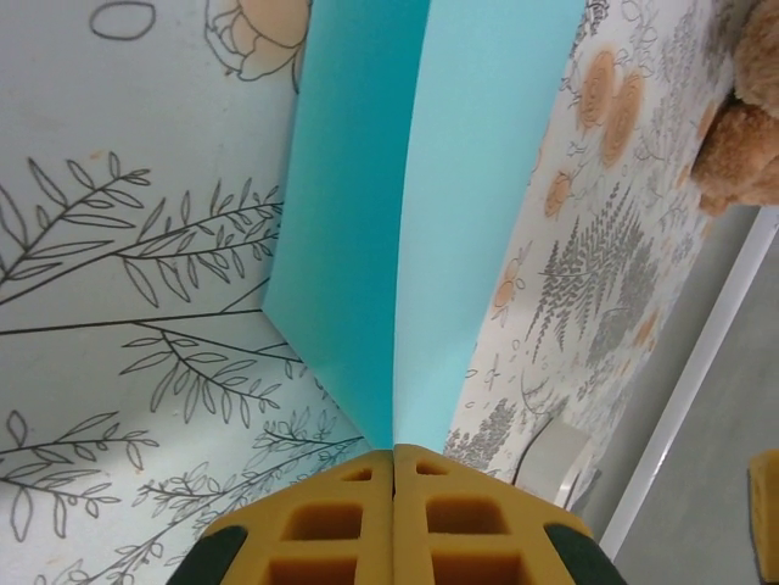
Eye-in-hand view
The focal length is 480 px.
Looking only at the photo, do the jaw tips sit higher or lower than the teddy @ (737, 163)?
lower
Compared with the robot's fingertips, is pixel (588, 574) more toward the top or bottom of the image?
bottom
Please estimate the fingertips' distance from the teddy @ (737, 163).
0.377 meters
